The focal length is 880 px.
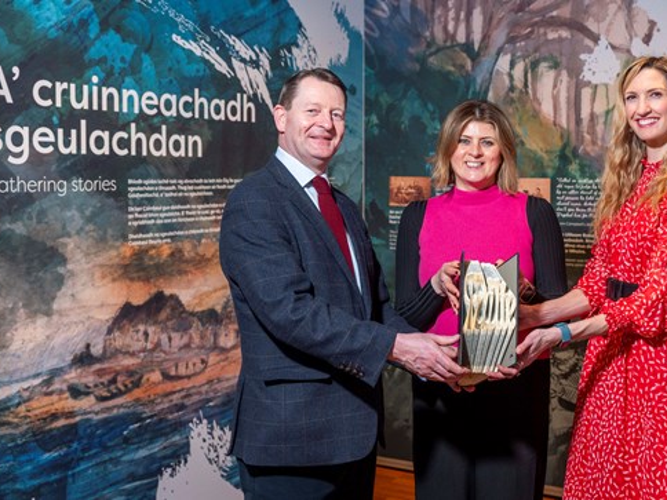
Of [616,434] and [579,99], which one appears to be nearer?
[616,434]

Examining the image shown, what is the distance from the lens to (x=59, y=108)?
3.47 metres

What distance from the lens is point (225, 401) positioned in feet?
14.3

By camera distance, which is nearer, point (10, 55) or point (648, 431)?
point (648, 431)

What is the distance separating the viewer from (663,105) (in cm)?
267

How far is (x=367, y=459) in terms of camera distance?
2483 mm

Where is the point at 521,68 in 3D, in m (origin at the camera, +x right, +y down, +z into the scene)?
(1.02, -0.99, 4.77)

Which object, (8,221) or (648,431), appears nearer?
(648,431)

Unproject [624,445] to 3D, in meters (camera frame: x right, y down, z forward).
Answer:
(0.91, 0.61, 2.72)

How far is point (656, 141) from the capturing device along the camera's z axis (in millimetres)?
2731

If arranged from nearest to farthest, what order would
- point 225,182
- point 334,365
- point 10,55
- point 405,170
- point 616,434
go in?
point 334,365 < point 616,434 < point 10,55 < point 225,182 < point 405,170

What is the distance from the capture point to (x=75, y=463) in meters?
3.59

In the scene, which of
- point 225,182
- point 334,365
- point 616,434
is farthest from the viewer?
point 225,182

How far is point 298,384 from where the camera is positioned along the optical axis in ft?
7.57

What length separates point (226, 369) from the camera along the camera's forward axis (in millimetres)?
4347

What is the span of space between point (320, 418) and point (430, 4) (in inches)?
134

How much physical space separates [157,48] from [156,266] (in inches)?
37.6

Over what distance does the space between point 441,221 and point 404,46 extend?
2.40 m

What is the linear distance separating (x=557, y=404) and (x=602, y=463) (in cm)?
202

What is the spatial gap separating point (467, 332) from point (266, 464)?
2.07 ft

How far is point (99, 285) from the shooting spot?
145 inches

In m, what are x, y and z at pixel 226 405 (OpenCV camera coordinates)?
(-0.52, 0.77, 4.37)

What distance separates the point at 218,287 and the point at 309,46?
1473mm
